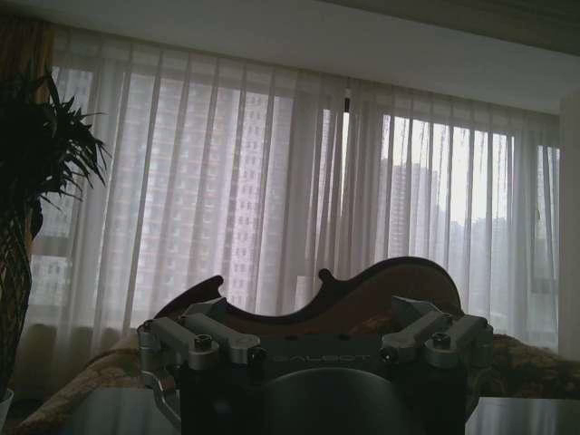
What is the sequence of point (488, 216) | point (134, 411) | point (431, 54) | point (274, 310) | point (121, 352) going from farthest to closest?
point (488, 216), point (274, 310), point (431, 54), point (121, 352), point (134, 411)

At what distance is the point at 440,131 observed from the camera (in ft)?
9.198

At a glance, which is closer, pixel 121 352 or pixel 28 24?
pixel 121 352

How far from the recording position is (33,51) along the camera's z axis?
84.64 inches

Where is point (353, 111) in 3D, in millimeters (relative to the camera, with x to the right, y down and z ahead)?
(466, -823, 2682)

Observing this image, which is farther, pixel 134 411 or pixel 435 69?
pixel 435 69

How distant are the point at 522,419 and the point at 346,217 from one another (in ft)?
6.742

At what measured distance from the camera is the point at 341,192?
102.20 inches

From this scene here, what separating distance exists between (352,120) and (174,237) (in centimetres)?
153.5

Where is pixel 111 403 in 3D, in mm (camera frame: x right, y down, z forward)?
(-253, 257, 494)

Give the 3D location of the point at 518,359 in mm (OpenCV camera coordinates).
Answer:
(927, 569, 1442)

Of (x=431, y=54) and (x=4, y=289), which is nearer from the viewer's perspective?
(x=4, y=289)

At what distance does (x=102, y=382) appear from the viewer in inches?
42.81

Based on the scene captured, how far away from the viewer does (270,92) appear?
2540mm

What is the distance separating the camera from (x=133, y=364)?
120.3cm

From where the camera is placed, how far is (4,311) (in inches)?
60.05

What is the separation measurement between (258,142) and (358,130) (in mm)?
762

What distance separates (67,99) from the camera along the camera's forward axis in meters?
2.226

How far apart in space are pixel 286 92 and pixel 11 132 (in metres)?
1.685

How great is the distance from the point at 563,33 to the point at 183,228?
244.9 cm

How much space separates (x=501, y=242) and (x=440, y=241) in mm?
535

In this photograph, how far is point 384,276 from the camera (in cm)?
193.0

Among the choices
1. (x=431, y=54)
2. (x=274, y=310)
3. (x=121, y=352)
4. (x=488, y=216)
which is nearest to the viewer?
(x=121, y=352)
